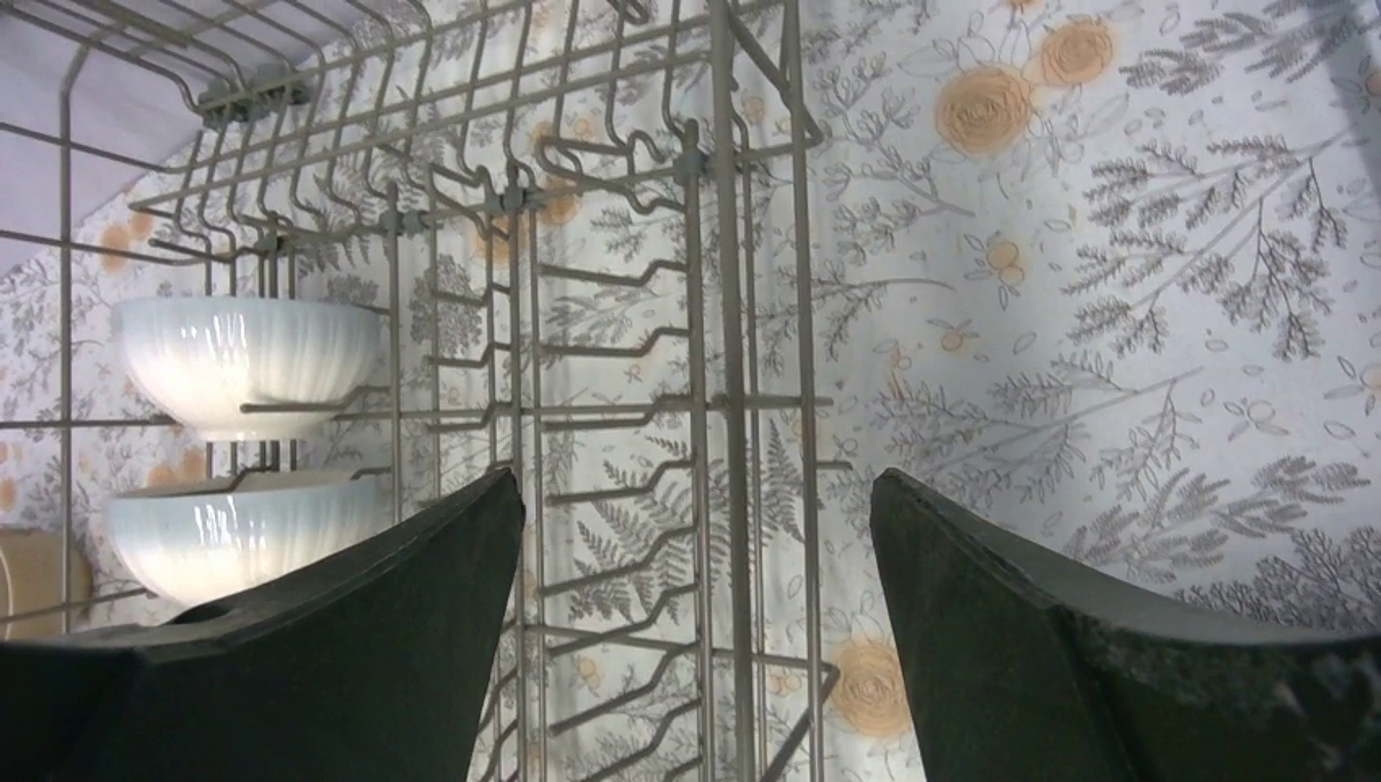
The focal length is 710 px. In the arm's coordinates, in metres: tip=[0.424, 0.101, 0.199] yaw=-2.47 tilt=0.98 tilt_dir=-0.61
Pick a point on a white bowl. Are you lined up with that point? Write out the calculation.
White bowl: at (217, 351)
Spot straight below the gripper: (865, 455)
Gap right in the image ≈ -0.260 m
Gap up in the image ≈ 0.049 m
Image right, in the arm's axes = (cos(yaw), sin(yaw)) = (cos(-2.47), sin(-2.47)) = (-0.783, -0.622)
Image up, in the arm's axes = (-sin(yaw), cos(yaw)) = (0.622, -0.783)
Move = gap right × image right + gap up × image up = -0.260 × (-0.783, -0.622) + 0.049 × (0.622, -0.783) = (0.234, 0.123) m
Target = tip + move = (0.424, 0.101) + (0.234, 0.123) = (0.658, 0.224) m
Distance to move = √(0.234² + 0.123²) = 0.264 m
Lined up (within 0.02 m)? 0.264 ≥ 0.02, so no
